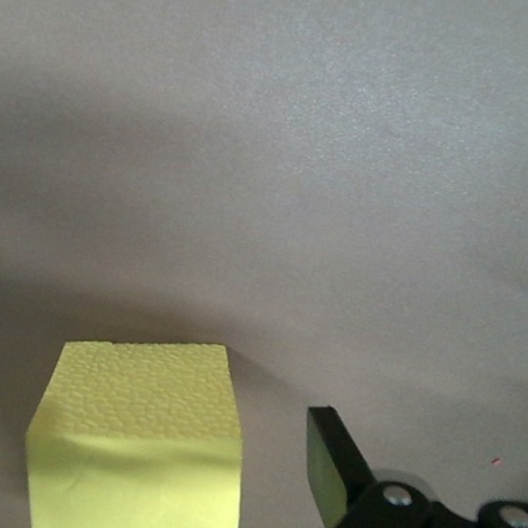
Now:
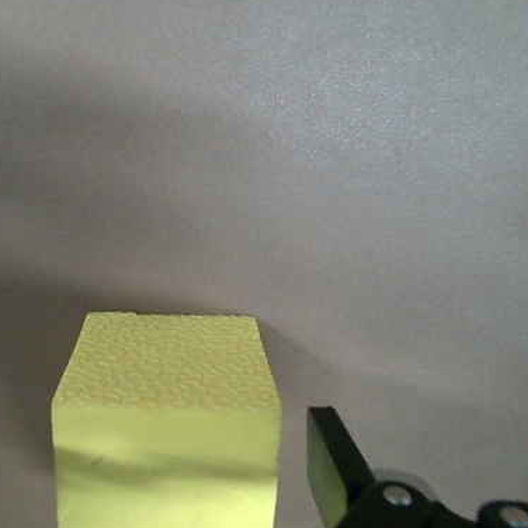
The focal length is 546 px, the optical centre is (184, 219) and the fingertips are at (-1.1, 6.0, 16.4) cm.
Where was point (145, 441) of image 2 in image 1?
[114, 467]
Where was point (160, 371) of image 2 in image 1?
[131, 401]
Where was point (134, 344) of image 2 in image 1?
[107, 374]
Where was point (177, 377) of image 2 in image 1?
[146, 407]
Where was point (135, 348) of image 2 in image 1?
[108, 379]
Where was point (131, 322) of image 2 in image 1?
[106, 351]
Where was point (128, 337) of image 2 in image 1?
[102, 367]
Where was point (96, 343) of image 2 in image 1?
[71, 373]
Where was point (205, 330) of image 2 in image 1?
[177, 360]
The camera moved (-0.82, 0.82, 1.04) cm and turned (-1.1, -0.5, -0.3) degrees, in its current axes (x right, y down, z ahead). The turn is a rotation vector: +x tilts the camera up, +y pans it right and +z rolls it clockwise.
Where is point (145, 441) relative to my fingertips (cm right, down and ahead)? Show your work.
Same point in image 1: (114, 467)
Lens distortion: small
Without the rotation = (114, 467) rotated by (1.1, 0.5, 0.3) degrees = (118, 454)
Parallax in x = 118 - 145 = -27 px
Pixels from centre = 118 - 184 = -66 px
Depth = (focal length * move right - pixels from centre * move ahead) / parallax = (546 * (-0.82) - (-66) * 1.04) / (-27) = (-447.72 - (-68.64)) / (-27) = -379.08 / (-27) = 14.0 cm
Right of the camera = (x - centre x) * depth / focal length = (145 - 184) * 14.0 / 546 = -1.0 cm
Down from the camera = (y - centre y) * depth / focal length = (441 - 219) * 14.0 / 546 = 5.7 cm
From the fingertips = (right, down, depth) - fingertips = (-1.0, 5.7, 14.0) - (-1.1, 6.0, 16.4) = (0.1, -0.3, -2.4) cm
Between the fingers? yes
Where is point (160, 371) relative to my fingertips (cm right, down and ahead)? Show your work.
Same point in image 1: (131, 401)
Lens distortion: small
Without the rotation = (131, 401) rotated by (1.1, 0.5, 0.3) degrees = (135, 389)
Parallax in x = 135 - 160 = -25 px
Pixels from centre = 135 - 184 = -49 px
Depth = (focal length * move right - pixels from centre * move ahead) / parallax = (546 * (-0.82) - (-49) * 1.04) / (-25) = (-447.72 - (-50.96)) / (-25) = -396.76 / (-25) = 15.9 cm
Right of the camera = (x - centre x) * depth / focal length = (160 - 184) * 15.9 / 546 = -0.7 cm
Down from the camera = (y - centre y) * depth / focal length = (371 - 219) * 15.9 / 546 = 4.4 cm
From the fingertips = (right, down, depth) - fingertips = (-0.7, 4.4, 15.9) - (-1.1, 6.0, 16.4) = (0.4, -1.6, -0.5) cm
Between the fingers? maybe
